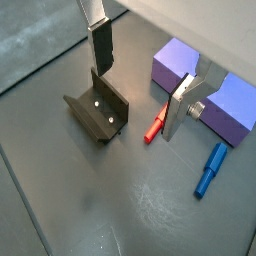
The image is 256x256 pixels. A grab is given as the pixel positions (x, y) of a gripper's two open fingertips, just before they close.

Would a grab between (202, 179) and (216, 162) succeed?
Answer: No

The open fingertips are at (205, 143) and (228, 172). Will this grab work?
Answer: Yes

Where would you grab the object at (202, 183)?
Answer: [[199, 161], [220, 181]]

